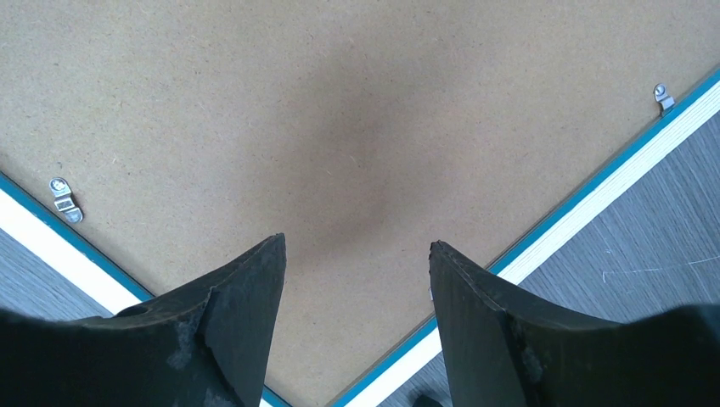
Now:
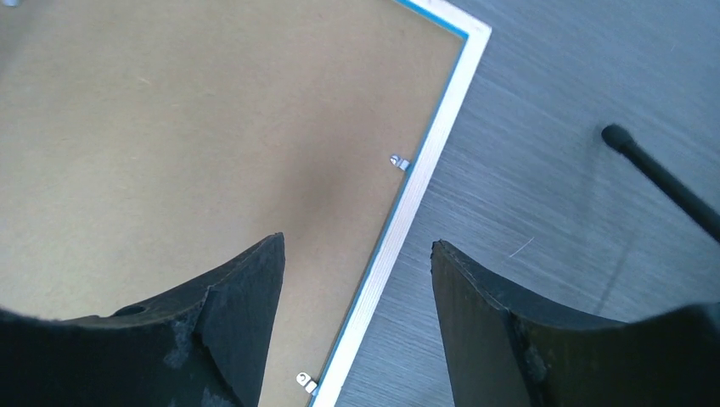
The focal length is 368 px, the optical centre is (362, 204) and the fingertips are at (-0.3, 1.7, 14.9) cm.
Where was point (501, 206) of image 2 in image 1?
[715, 205]
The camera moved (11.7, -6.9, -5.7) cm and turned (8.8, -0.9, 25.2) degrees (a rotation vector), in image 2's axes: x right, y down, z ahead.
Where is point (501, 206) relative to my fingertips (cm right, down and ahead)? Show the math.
Same point in image 1: (715, 205)
Lens distortion: small
Without the rotation = (715, 205) rotated by (-8.8, 0.9, -25.2) degrees = (698, 109)
Shift in x = 698 - 501 = 197 px
Pixels from centre = 698 - 362 = 336 px
Depth = (focal length * move right - pixels from centre * move ahead) / shift = (368 * 11.7 - 336 * (-5.7)) / 197 = (4305.6 - (-1915.2)) / 197 = 6220.8 / 197 = 31.6 cm
Right of the camera = (x - centre x) * depth / focal length = (501 - 362) * 31.6 / 368 = 11.9 cm
Down from the camera = (y - centre y) * depth / focal length = (206 - 204) * 31.6 / 368 = 0.2 cm
From the fingertips = (right, down, depth) - fingertips = (11.9, 0.2, 31.6) - (-0.3, 1.7, 14.9) = (12.2, -1.5, 16.7) cm
Between the fingers? no
